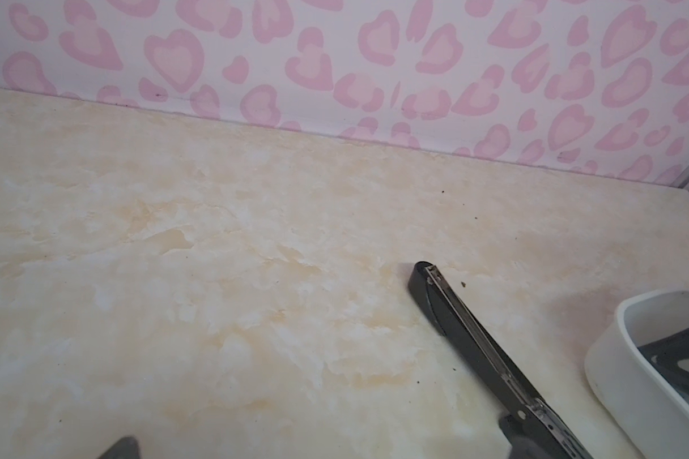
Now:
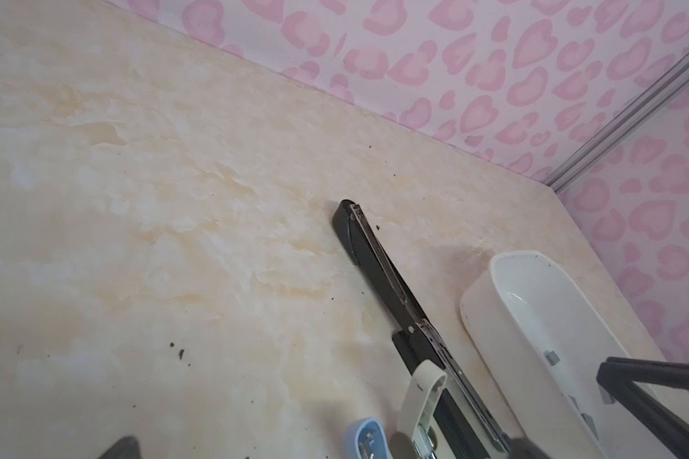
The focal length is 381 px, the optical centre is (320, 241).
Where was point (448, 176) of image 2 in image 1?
[542, 205]
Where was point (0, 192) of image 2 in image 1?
[83, 318]
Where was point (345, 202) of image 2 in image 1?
[420, 265]
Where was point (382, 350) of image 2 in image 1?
[488, 442]
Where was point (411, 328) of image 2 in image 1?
[521, 413]
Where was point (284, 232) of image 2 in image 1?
[356, 310]
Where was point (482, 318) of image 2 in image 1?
[619, 388]
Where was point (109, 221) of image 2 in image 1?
[178, 330]
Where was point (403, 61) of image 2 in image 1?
[467, 93]
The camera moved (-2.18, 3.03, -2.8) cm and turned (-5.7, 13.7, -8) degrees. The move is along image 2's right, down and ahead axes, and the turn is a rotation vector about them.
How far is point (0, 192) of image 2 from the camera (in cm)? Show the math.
Match in image 1: (83, 318)
Lens distortion: small
Without the rotation = (83, 318) rotated by (5.7, -13.7, 8) degrees = (-72, 244)
Parallax in x = -72 - 0 = -72 px
Pixels from centre = -72 - 320 = -392 px
Depth = (focal length · move right - pixels from centre · move ahead) / parallax = (381 · (-2.18) - (-392) · (-2.8)) / (-72) = (-830.58 - 1097.6) / (-72) = -1928.18 / (-72) = 26.8 cm
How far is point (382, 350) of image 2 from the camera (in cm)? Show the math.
Match in image 1: (488, 442)
Lens distortion: small, but non-square pixels can throw off triangulation
Depth by eye ≈ 34.9 cm
